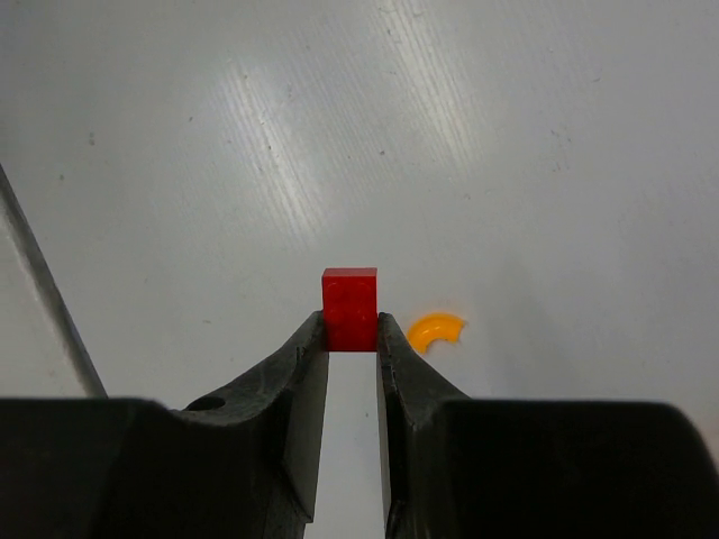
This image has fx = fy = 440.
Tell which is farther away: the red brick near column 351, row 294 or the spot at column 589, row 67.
the spot at column 589, row 67

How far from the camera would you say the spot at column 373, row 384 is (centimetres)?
I'd estimate 8.6 cm.

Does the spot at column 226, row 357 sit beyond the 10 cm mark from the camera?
Yes

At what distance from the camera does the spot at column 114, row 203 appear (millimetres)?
Roughly 334 mm from the viewpoint.

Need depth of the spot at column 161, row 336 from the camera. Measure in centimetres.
I'd say 33.9 cm.

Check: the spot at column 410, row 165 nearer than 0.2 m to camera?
No

